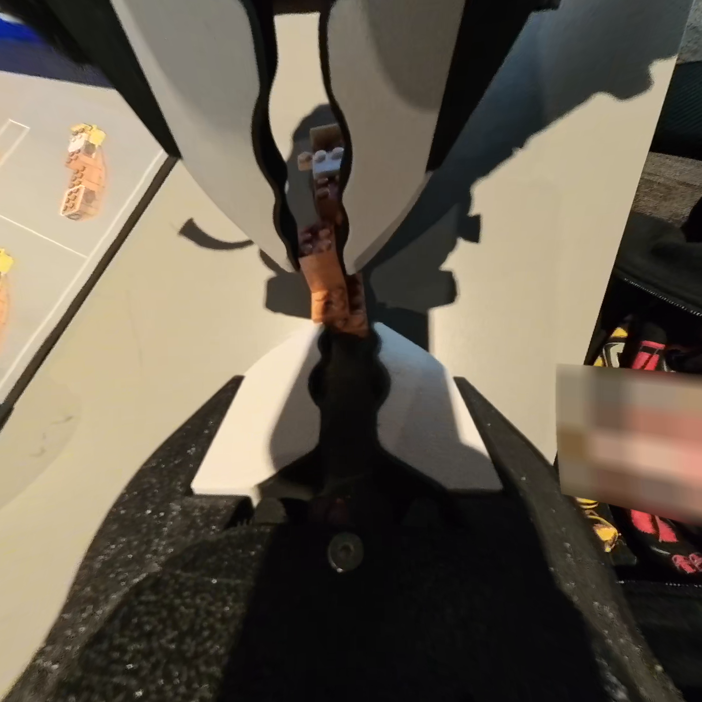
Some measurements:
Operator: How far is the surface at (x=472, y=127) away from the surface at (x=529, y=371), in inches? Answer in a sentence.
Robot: Between the surface at (x=472, y=127) and the surface at (x=529, y=371), the distance is 5.6 in.
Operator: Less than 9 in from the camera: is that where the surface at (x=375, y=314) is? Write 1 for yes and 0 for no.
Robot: 1
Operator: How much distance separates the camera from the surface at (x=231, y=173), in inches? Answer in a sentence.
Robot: The estimated depth of the surface at (x=231, y=173) from the camera is 3.3 in.
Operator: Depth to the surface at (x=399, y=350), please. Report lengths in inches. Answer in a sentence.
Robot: The camera is separated from the surface at (x=399, y=350) by 4.2 in.
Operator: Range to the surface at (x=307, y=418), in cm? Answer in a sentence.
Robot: Measured from the camera, the surface at (x=307, y=418) is 7.9 cm away.
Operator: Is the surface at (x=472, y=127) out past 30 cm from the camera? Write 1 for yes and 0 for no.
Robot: 0
